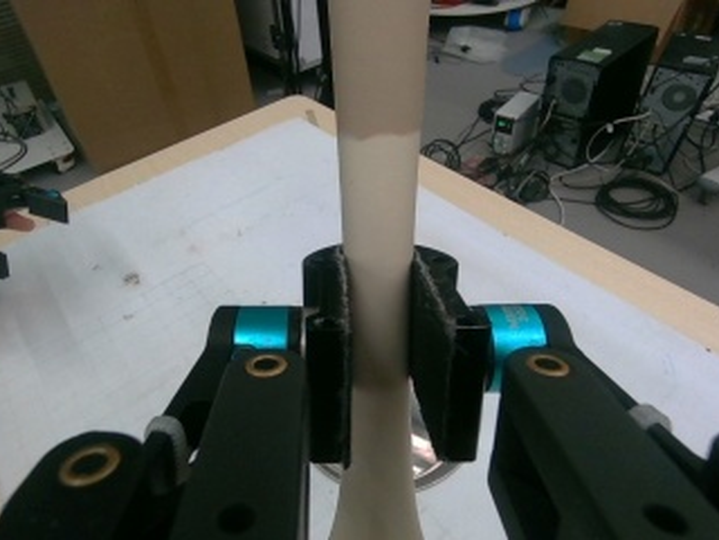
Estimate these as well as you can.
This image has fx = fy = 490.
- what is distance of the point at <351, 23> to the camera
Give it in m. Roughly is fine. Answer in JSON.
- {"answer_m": 0.07}
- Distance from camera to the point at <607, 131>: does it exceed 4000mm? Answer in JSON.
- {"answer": false}
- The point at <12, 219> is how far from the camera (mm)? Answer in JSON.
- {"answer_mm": 442}
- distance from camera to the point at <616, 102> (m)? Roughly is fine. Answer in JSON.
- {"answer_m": 1.64}
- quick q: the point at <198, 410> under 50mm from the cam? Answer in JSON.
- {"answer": false}
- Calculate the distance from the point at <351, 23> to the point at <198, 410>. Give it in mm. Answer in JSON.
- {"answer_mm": 62}
